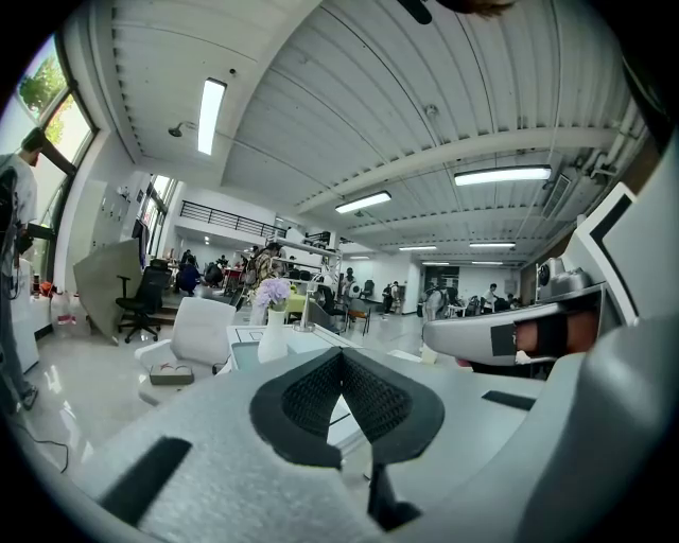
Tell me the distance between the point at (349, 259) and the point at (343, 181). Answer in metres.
3.16 m
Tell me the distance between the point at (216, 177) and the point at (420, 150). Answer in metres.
3.46 m
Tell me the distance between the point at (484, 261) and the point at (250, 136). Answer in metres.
7.04 m
